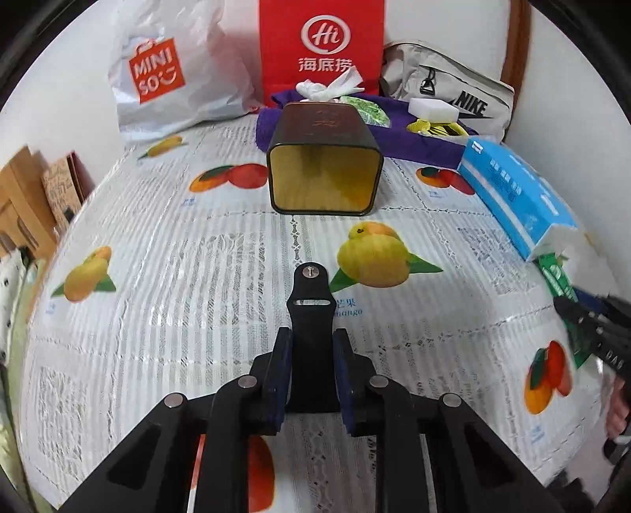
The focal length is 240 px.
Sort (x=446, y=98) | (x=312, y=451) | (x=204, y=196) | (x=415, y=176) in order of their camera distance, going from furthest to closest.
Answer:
(x=446, y=98) > (x=415, y=176) > (x=204, y=196) > (x=312, y=451)

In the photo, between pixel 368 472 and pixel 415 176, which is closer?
pixel 368 472

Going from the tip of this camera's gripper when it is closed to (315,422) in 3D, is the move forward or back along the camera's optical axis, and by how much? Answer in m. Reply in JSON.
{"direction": "back", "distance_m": 0.028}

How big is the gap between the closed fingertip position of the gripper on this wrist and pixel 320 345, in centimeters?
1.0

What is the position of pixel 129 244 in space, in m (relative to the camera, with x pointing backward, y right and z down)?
(-0.169, -0.161, -0.027)

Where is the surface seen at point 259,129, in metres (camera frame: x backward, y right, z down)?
(-0.234, -0.059, -0.163)

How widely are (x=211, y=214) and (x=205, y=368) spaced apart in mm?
128

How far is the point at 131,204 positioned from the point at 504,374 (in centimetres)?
36.6

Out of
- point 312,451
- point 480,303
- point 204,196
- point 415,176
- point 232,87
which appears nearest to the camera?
point 312,451

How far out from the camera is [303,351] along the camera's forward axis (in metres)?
0.121

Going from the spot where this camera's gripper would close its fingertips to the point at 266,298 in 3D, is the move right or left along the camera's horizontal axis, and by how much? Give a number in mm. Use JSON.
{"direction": "left", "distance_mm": 27}

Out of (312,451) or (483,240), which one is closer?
(312,451)

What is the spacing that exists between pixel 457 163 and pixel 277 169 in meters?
0.251

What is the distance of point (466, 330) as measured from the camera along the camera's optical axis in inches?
5.17

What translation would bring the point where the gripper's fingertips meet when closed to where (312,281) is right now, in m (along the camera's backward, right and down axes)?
(-0.015, 0.001, -0.030)

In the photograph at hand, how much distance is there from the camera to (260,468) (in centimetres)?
8.7

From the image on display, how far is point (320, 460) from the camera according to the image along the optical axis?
0.297 ft

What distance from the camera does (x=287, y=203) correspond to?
183mm

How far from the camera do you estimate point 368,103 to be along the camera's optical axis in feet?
0.864

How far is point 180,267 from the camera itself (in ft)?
0.509

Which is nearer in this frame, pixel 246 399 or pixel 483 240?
pixel 246 399

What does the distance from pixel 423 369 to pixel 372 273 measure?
7.0cm

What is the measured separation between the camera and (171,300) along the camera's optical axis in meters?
0.139

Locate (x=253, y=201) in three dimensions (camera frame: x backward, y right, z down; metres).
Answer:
(-0.200, -0.050, -0.063)

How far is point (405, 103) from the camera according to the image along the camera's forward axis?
0.358 metres

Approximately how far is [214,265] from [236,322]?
0.157 ft

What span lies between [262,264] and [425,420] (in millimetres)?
131
